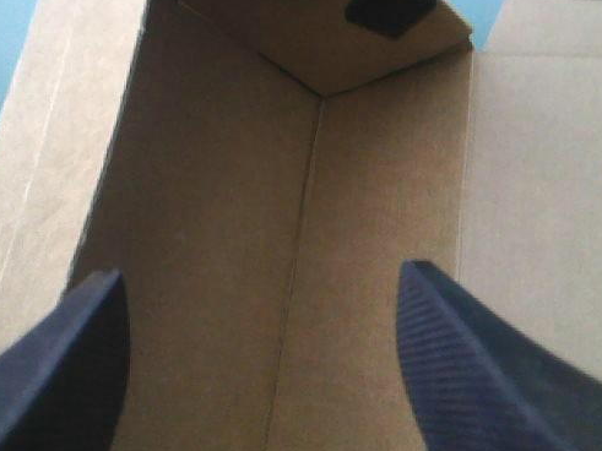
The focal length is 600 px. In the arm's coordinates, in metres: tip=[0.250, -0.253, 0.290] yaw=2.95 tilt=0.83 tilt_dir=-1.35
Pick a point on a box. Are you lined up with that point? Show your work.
Box: at (282, 219)
Spot straight below the gripper: (443, 355)
Error right in the image ~ -0.078 m
Error up in the image ~ 0.079 m
Image right, in the arm's axes = (cos(yaw), sin(yaw)) = (cos(2.95), sin(2.95)) = (-0.982, 0.190)
Image up, in the arm's axes = (-sin(yaw), cos(yaw)) = (-0.190, -0.982)
Move = error right * image right + error up * image up = -0.078 * (-0.982, 0.190) + 0.079 * (-0.190, -0.982) = (0.062, -0.092) m
Target = tip + move = (0.250, -0.253) + (0.062, -0.092) = (0.312, -0.345) m
Distance to move = sqrt(0.062**2 + (-0.092)**2) = 0.111 m
Lined up (within 0.02 m)? 0.111 >= 0.02, so no
